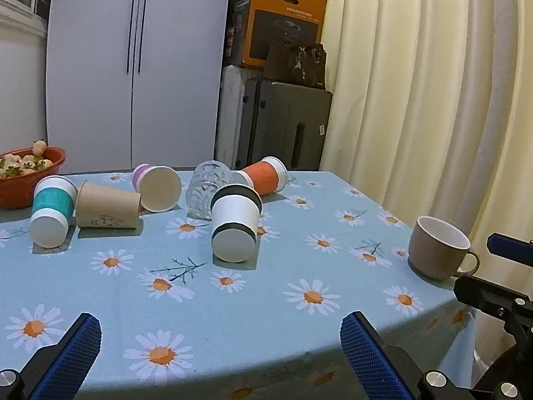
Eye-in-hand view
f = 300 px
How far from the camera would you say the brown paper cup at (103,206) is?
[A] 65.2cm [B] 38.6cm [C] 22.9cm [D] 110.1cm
B

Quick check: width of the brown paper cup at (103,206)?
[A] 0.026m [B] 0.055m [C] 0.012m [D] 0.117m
B

